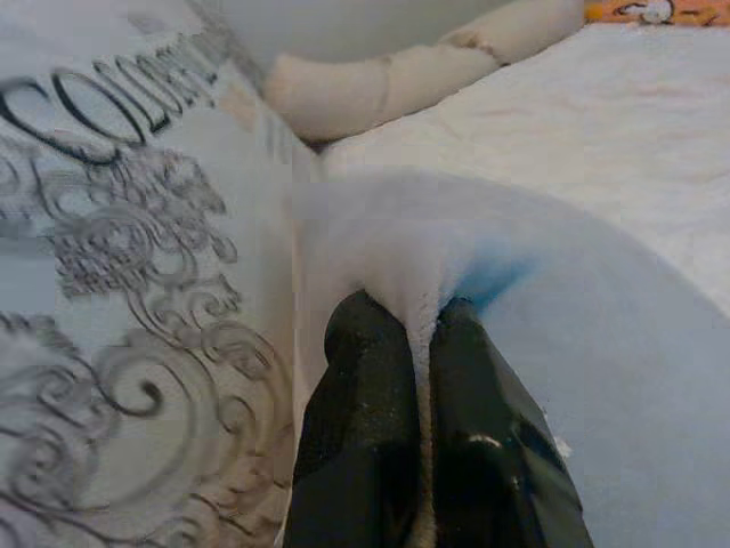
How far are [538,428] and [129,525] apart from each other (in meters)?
0.19

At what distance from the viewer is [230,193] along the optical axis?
0.37 m

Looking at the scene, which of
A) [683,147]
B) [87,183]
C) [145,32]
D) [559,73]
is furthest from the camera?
[559,73]

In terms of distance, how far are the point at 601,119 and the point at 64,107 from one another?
68.0cm

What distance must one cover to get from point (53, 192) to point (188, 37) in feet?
1.52

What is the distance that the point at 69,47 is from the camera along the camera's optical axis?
1.028 feet

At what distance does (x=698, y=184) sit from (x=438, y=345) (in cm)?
55.7

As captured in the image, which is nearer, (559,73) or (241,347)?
(241,347)

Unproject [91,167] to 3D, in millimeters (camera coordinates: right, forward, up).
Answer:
(-155, 258, 60)

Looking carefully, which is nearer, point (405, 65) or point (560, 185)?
point (560, 185)

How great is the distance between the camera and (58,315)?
0.20m

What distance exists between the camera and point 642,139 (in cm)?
60.2

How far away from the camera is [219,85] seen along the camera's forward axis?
559 mm

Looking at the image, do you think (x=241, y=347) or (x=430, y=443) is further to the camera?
(x=241, y=347)

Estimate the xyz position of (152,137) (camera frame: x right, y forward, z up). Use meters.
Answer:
(-0.154, 0.329, 0.098)

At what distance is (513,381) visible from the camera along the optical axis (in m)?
0.07

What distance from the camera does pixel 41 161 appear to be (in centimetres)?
23.3

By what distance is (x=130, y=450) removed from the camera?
19.7 cm

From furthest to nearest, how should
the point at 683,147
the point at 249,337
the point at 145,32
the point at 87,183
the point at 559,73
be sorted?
the point at 559,73, the point at 683,147, the point at 145,32, the point at 249,337, the point at 87,183

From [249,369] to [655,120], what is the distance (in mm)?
640

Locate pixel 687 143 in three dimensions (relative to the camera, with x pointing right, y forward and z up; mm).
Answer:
(384, 563, 160)

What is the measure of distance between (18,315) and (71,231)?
5.5 cm

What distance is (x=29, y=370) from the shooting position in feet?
0.58
